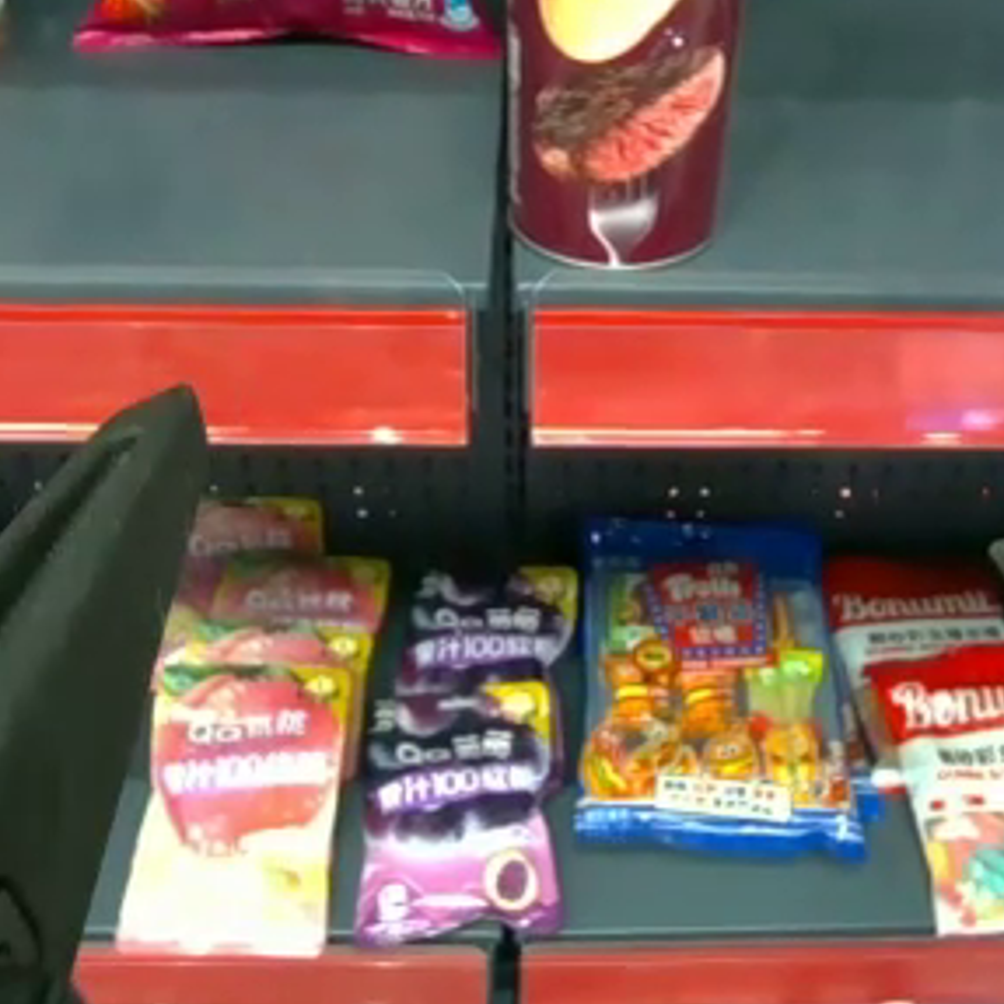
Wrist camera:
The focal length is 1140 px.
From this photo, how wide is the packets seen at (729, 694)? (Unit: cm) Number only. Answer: 15.7
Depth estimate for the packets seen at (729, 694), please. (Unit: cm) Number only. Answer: 68.2
